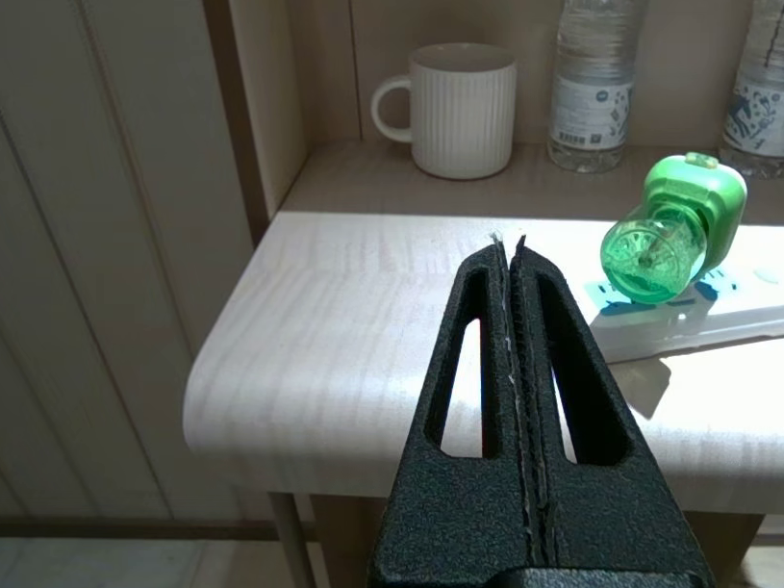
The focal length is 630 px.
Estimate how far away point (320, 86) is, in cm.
57.6
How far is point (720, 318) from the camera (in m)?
0.36
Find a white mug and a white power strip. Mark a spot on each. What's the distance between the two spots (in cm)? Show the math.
White mug: at (457, 80), depth ≈ 49.3 cm
White power strip: at (747, 303), depth ≈ 36.2 cm
Gap across the image ≈ 24.0 cm
Depth gap = 49.3 − 36.2 = 13.1 cm
Straight-line distance = √(gap across the image² + depth gap²) = √(24.0² + 13.1²) = 27.3 cm
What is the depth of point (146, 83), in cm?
62.1
